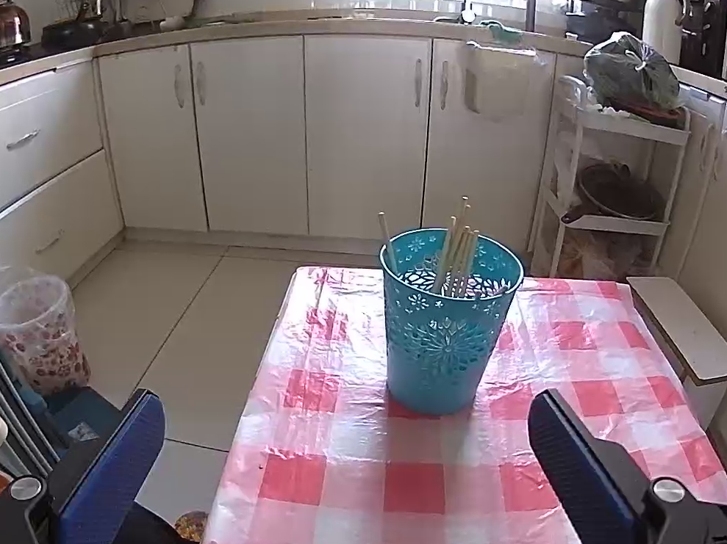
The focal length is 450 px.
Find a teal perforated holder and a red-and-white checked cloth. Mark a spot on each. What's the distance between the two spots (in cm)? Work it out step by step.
Teal perforated holder: pixel (447, 325), depth: about 37.7 cm
Red-and-white checked cloth: pixel (421, 509), depth: about 35.1 cm
Offset across the image: about 16.3 cm
Depth offset = 37.7 - 35.1 = 2.6 cm
Straight-line distance = sqrt(offset across the image^2 + depth offset^2) = sqrt(16.3^2 + 2.6^2) = 16.5 cm
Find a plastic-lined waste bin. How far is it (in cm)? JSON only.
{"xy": [35, 325], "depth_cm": 83.6}
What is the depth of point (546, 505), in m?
0.342
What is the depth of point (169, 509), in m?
0.754
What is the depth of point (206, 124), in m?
1.373
